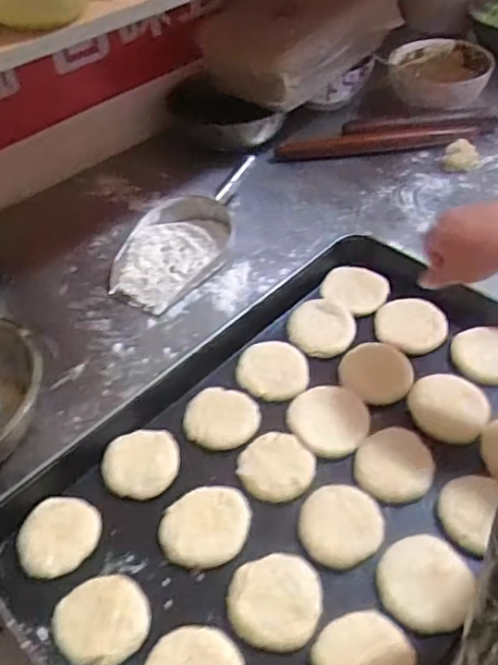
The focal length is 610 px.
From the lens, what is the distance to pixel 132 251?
0.894 meters

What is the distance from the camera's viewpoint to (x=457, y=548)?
1.884ft

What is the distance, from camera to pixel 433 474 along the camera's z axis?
0.624 meters

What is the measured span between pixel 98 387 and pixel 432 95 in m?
0.765

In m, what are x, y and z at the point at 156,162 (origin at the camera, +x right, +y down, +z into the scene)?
(-0.169, -0.311, 1.112)

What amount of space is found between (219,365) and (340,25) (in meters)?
0.611

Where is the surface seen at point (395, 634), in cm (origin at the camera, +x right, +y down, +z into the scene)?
(12.6, 25.8, 53.1)

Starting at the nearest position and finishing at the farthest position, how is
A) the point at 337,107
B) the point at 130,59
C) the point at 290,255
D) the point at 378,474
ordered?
1. the point at 378,474
2. the point at 290,255
3. the point at 130,59
4. the point at 337,107

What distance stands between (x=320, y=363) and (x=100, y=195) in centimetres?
54.0

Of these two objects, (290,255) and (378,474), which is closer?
(378,474)

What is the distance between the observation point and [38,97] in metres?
1.007

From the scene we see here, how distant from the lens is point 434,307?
2.541 feet

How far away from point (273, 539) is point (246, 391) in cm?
17.9

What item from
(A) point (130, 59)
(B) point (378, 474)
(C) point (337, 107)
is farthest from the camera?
(C) point (337, 107)

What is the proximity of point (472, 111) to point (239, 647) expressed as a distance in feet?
3.150

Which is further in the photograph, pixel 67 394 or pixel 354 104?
pixel 354 104

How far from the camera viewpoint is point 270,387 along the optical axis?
0.713 meters

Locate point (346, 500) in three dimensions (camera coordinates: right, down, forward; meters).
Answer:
(0.096, 0.166, 0.607)

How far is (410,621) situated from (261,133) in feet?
2.673

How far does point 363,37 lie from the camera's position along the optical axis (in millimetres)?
1078

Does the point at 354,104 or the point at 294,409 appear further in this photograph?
the point at 354,104

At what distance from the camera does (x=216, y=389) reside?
2.335 ft

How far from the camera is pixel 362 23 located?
1.049 m
